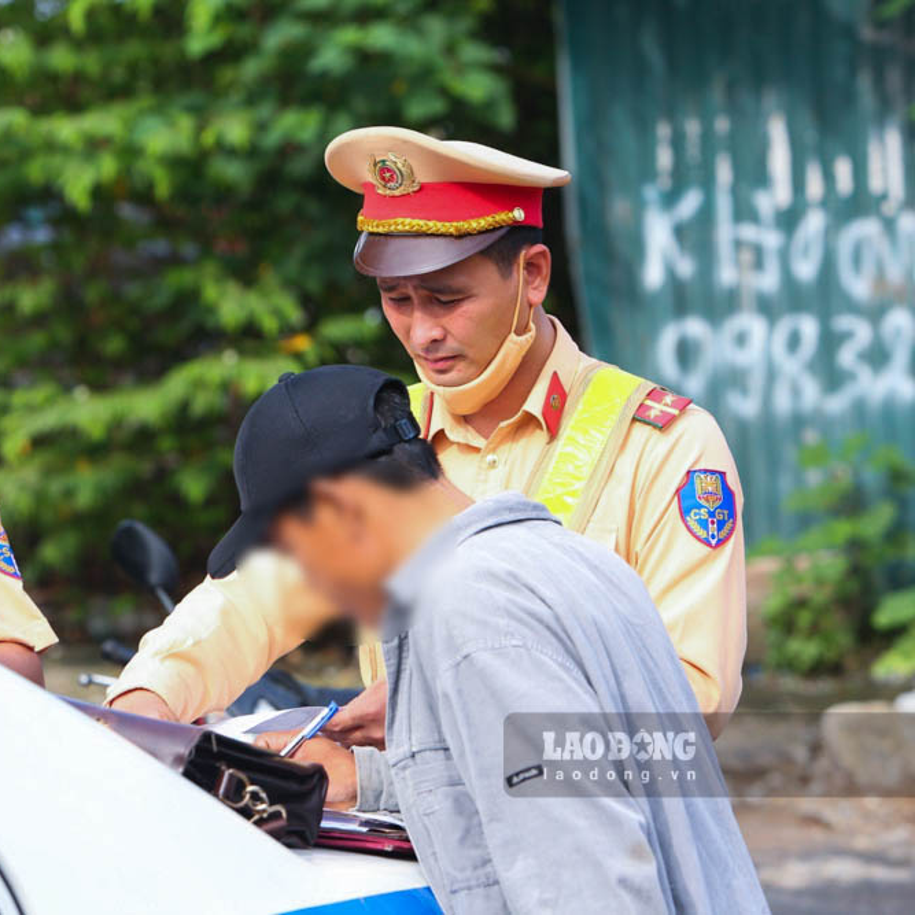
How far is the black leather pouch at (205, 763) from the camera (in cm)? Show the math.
Opposite edges: (63, 698), (327, 787)
Physical size ≈ 33.1 cm
Size in the image = √((327 - 63)² + (787 - 698)²) = 279 px
Focal length ≈ 2950 px
Depth = focal length · physical size / size in the image = 2950 · 33.1 / 279 = 350.0 cm
